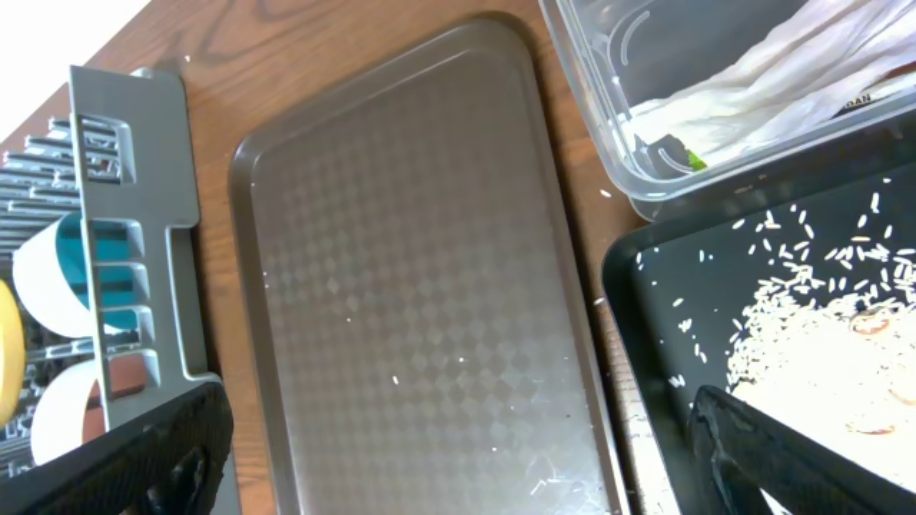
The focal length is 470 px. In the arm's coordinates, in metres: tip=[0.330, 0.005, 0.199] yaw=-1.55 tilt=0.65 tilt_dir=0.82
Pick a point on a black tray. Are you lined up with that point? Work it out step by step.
Black tray: at (650, 281)
Spot straight below the gripper: (608, 324)
Gap right in the image ≈ 0.016 m
Gap up in the image ≈ 0.022 m
Image right, in the arm's axes = (cos(yaw), sin(yaw)) = (cos(-1.55), sin(-1.55)) = (0.021, -1.000)
Image up, in the arm's axes = (-sin(yaw), cos(yaw)) = (1.000, 0.021)
Move = gap right * image right + gap up * image up = 0.016 * (0.021, -1.000) + 0.022 * (1.000, 0.021) = (0.022, -0.016) m
New position = tip + move = (0.330, 0.005) + (0.022, -0.016) = (0.352, -0.011) m
Distance to move = sqrt(0.022^2 + (-0.016)^2) = 0.027 m
Lined up (within 0.02 m)? 0.027 >= 0.02, so no
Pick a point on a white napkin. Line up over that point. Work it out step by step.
White napkin: at (802, 65)
Spot straight below the gripper: (608, 324)
Gap right in the image ≈ 0.084 m
Gap up in the image ≈ 0.120 m
Image right, in the arm's axes = (cos(yaw), sin(yaw)) = (cos(-1.55), sin(-1.55)) = (0.021, -1.000)
Image up, in the arm's axes = (-sin(yaw), cos(yaw)) = (1.000, 0.021)
Move = gap right * image right + gap up * image up = 0.084 * (0.021, -1.000) + 0.120 * (1.000, 0.021) = (0.122, -0.081) m
New position = tip + move = (0.330, 0.005) + (0.122, -0.081) = (0.452, -0.076) m
Distance to move = sqrt(0.122^2 + (-0.081)^2) = 0.146 m
Lined up before moving (within 0.02 m)? 0.146 >= 0.02, so no
